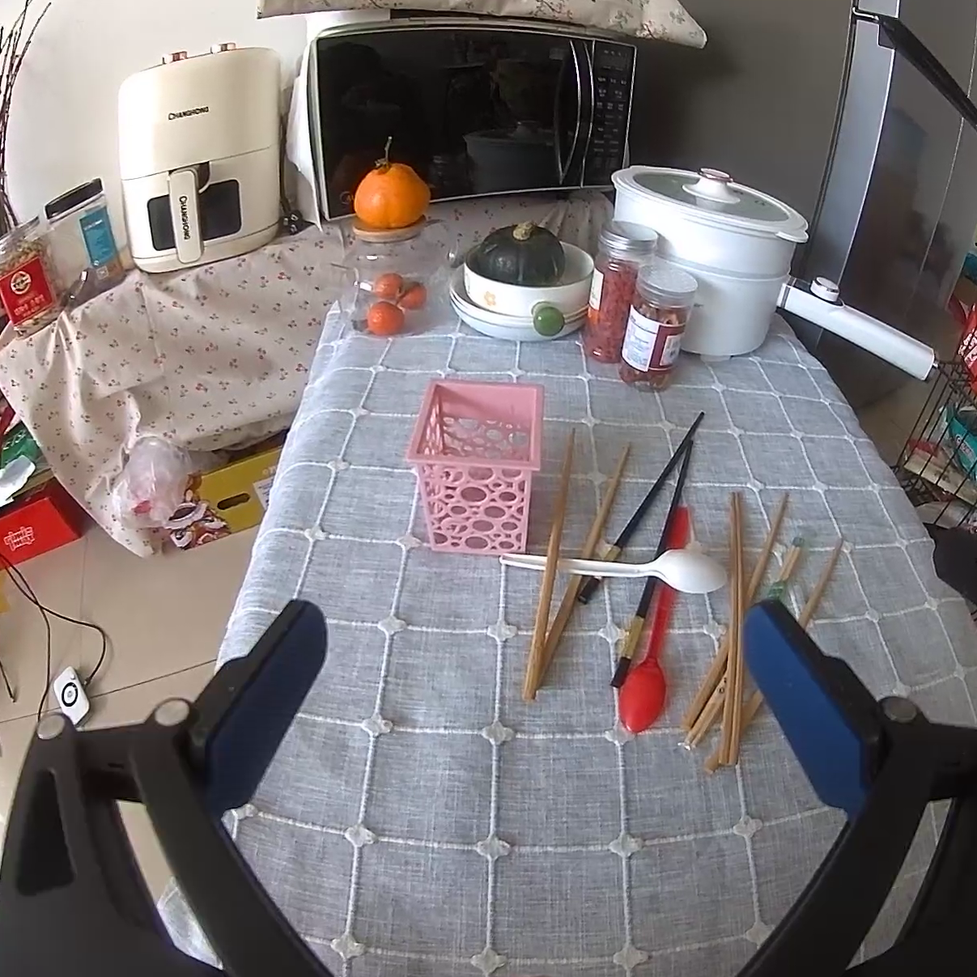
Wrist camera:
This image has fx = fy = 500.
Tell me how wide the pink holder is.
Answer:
0.073 metres, roughly.
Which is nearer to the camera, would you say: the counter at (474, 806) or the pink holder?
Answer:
Looks like the counter.
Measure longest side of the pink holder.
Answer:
Maybe 0.119 metres.
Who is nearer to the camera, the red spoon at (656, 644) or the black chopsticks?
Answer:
That's the red spoon.
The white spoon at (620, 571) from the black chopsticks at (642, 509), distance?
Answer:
The distance is about 0.065 metres.
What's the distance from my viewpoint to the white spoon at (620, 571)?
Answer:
It's roughly 0.334 metres from the lens.
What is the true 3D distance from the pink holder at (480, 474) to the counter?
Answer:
The distance is about 0.192 metres.
